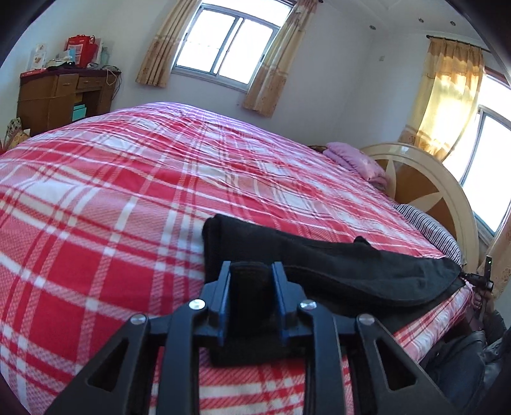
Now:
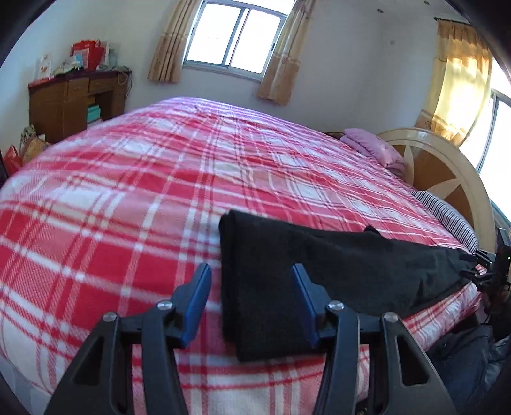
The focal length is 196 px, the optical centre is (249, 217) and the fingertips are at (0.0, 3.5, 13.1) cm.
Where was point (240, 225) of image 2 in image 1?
[226, 231]
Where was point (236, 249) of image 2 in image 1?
[221, 257]
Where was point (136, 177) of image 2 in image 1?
[113, 173]
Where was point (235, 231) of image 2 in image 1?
[220, 238]
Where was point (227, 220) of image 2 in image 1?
[212, 225]
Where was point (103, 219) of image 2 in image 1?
[72, 215]
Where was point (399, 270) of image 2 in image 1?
[389, 280]
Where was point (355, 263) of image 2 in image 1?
[346, 272]
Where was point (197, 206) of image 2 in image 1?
[179, 209]
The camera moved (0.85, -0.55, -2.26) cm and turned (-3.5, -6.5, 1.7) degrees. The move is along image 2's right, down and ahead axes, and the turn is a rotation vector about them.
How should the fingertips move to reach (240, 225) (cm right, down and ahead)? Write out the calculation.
Same point in image 1: (226, 231)
Lens distortion: small
Without the rotation = (226, 231) rotated by (3.5, 6.5, -1.7) degrees = (249, 219)
Disparity in x = 249 - 240 = 9 px, too small to triangulate
Depth ≈ 17.5 cm
Right of the camera = (x - centre x) * depth / focal length = (240 - 249) * 17.5 / 196 = -0.8 cm
Down from the camera = (y - centre y) * depth / focal length = (225 - 217) * 17.5 / 196 = 0.7 cm
From the fingertips = (right, down, depth) - fingertips = (-0.8, 0.7, 17.5) - (0.0, 3.5, 13.1) = (-0.8, -2.8, 4.4) cm
Is that point where the fingertips would close? no
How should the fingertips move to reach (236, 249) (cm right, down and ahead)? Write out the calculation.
Same point in image 1: (221, 257)
Lens distortion: small
Without the rotation = (221, 257) rotated by (3.5, 6.5, -1.7) degrees = (245, 245)
Disparity in x = 245 - 236 = 9 px, too small to triangulate
Depth ≈ 16.1 cm
Right of the camera = (x - centre x) * depth / focal length = (236 - 249) * 16.1 / 196 = -1.1 cm
Down from the camera = (y - centre y) * depth / focal length = (249 - 217) * 16.1 / 196 = 2.6 cm
From the fingertips = (right, down, depth) - fingertips = (-1.1, 2.6, 16.1) - (0.0, 3.5, 13.1) = (-1.1, -0.9, 3.0) cm
Is that point where the fingertips would close? no
